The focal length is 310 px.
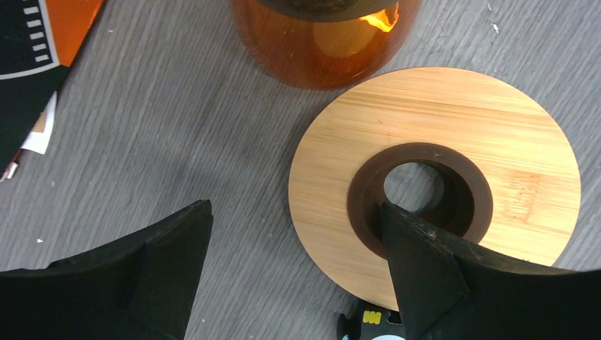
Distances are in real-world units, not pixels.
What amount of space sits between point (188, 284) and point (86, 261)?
0.162 ft

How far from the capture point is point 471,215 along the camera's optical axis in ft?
0.46

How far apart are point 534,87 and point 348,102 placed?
10.0 centimetres

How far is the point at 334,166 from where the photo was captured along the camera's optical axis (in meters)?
0.14

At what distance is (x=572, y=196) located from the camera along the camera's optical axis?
13.2 centimetres

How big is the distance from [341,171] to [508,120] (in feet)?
0.24

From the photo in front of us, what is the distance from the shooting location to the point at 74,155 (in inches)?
6.78

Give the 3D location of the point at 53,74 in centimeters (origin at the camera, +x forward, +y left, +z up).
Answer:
(15.5, 12.6, 5.0)

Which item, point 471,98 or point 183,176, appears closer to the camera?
point 471,98

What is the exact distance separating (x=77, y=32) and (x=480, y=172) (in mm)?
205

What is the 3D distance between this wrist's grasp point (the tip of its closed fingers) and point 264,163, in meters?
0.03

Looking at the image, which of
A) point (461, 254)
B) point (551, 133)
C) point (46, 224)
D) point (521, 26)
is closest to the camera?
point (461, 254)

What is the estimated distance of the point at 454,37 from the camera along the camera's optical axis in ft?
0.50

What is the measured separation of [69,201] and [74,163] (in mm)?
23

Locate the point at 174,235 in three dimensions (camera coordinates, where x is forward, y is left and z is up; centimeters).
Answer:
(10.5, 4.3, -2.2)

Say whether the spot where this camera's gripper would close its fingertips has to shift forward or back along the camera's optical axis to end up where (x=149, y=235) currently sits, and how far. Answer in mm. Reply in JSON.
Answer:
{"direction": "back", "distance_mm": 51}

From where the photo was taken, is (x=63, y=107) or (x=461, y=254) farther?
(x=63, y=107)

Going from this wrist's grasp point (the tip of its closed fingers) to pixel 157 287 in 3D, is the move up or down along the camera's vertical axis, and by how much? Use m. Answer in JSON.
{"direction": "down", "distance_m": 0.018}

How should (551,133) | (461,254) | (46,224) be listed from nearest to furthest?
(461,254), (551,133), (46,224)

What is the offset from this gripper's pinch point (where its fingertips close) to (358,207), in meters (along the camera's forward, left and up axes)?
(-0.004, -0.030, 0.001)

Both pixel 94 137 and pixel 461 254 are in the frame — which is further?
pixel 94 137

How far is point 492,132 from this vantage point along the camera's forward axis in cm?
13.1

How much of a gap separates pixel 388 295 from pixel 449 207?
2.12 inches

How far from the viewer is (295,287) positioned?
0.18m

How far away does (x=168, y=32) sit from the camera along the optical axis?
16.0 centimetres

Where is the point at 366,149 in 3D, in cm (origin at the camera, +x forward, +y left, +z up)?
(14.1, -3.0, 1.0)

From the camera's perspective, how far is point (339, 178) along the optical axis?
14.5 centimetres
